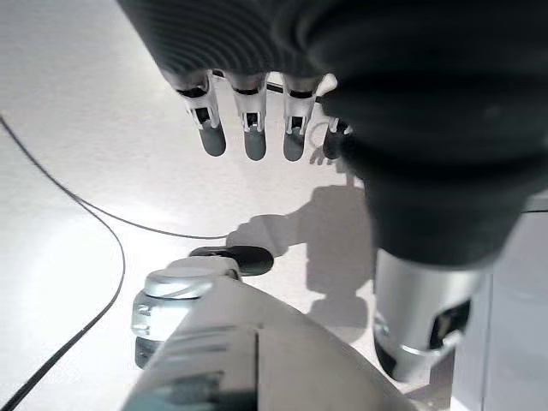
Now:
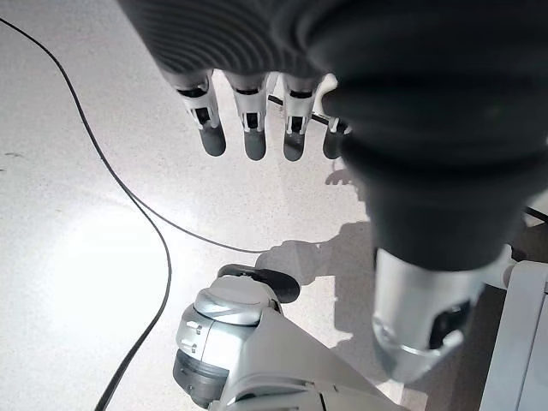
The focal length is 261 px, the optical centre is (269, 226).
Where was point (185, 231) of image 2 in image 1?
[140, 226]
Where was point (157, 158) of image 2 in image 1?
[94, 153]
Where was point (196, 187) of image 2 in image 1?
[144, 176]
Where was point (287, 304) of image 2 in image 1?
[263, 276]
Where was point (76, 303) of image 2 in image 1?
[42, 320]
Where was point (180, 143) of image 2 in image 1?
[116, 132]
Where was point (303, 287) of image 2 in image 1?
[277, 257]
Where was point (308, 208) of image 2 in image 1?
[266, 178]
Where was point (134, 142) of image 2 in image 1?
[66, 140]
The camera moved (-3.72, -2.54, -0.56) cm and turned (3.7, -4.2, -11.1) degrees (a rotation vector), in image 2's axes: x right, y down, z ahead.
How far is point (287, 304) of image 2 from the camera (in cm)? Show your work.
Match in image 1: (263, 276)
Lens distortion: small
With the camera's turn undone = (263, 276) rotated by (-3.7, 4.2, 11.1) degrees = (271, 293)
Parallax in x = 271 − 287 = -16 px
Pixels from centre = 271 − 269 = 2 px
Depth = (focal length × move right − pixels from centre × move ahead) / parallax = (261 × (-3.72) − 2 × (-0.56)) / (-16) = (-970.92 − (-1.12)) / (-16) = -969.8 / (-16) = 60.6 cm
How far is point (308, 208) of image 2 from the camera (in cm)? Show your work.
Match in image 1: (266, 178)
Lens distortion: small
With the camera's turn undone = (266, 178) rotated by (-3.7, 4.2, 11.1) degrees = (293, 197)
Parallax in x = 293 − 308 = -15 px
Pixels from centre = 293 − 269 = 24 px
Depth = (focal length × move right − pixels from centre × move ahead) / parallax = (261 × (-3.72) − 24 × (-0.56)) / (-15) = (-970.92 − (-13.44)) / (-15) = -957.48 / (-15) = 63.8 cm
